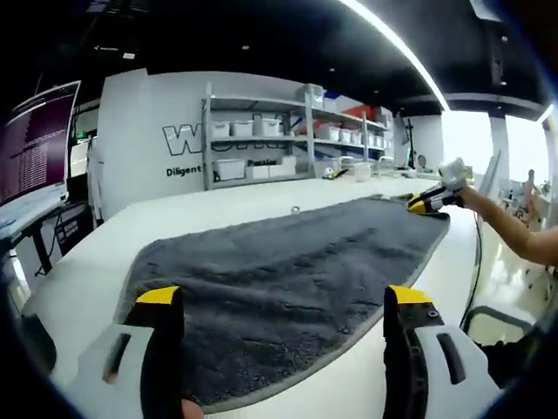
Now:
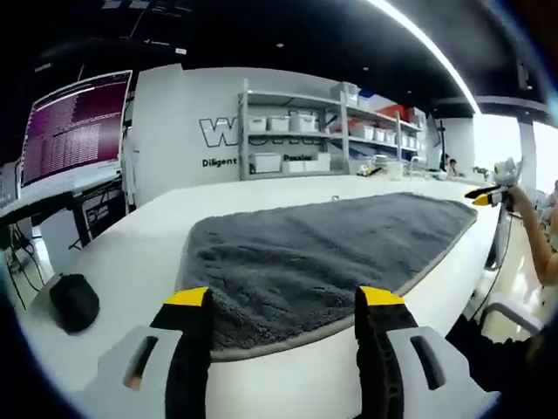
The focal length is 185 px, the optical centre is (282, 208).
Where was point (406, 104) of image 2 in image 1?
[373, 104]
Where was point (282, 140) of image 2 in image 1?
[246, 145]
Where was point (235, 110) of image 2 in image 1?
[199, 116]
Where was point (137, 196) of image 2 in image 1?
[103, 210]
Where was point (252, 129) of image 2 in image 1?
[215, 135]
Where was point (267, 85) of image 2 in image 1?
[231, 89]
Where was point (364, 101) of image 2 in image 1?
[329, 102]
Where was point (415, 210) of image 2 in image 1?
[385, 218]
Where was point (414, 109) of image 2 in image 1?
[381, 109]
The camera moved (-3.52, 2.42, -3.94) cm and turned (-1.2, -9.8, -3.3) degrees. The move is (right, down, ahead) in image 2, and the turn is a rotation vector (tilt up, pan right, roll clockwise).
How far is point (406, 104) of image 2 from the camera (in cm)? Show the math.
In image 1: (373, 104)
Lens distortion: too large to triangulate
Estimated depth ≈ 358.5 cm
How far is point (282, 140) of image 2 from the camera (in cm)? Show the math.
In image 1: (246, 145)
Lens distortion: small
Corrected for the turn = (246, 145) rotated by (1.2, 9.8, 3.3) degrees = (282, 141)
Parallax in y = 141 - 140 = 1 px, too small to triangulate
Estimated depth ≈ 287.0 cm
